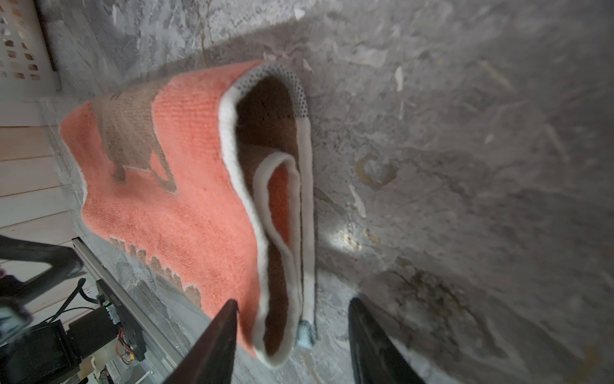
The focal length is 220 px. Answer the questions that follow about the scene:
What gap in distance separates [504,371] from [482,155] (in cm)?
6.7

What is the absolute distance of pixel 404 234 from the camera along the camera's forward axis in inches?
3.08

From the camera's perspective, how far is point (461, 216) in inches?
2.63

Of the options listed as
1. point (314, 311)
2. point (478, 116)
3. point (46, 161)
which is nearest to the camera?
point (478, 116)

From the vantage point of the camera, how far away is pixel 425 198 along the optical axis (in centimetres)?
7.2

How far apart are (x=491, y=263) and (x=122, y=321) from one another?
520 millimetres

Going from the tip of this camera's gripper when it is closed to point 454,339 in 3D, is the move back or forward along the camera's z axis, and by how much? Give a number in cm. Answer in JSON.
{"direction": "back", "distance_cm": 1.8}

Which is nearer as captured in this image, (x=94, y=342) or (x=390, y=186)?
(x=390, y=186)

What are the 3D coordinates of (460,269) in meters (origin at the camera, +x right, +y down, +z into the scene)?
(0.055, 0.025, 0.071)

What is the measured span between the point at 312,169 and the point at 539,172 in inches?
2.66

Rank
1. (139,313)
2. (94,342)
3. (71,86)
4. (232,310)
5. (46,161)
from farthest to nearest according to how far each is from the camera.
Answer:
(46,161) → (94,342) → (139,313) → (71,86) → (232,310)

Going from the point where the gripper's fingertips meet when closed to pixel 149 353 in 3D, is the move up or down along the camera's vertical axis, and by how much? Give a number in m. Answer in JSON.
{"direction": "down", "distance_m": 0.208}

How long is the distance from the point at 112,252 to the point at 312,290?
14.74 inches

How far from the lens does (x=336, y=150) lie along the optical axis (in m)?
0.09

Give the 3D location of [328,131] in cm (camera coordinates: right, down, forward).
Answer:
(1.4, -2.1, 8.6)

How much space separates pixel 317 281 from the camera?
4.23 inches

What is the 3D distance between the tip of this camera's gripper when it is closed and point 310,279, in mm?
18

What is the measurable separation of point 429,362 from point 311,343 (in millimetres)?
59

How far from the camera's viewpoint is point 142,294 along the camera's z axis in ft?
0.98

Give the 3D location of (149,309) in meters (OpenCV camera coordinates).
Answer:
(-0.196, 0.156, 0.294)

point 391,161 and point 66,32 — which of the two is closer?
point 391,161

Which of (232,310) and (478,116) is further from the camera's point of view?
(232,310)

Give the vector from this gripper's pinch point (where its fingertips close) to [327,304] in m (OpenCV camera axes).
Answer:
(0.018, 0.004, 0.013)

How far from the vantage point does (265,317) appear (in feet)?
0.30

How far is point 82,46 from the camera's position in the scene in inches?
8.34

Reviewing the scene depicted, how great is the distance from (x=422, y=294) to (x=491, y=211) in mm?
36

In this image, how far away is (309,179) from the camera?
0.312ft
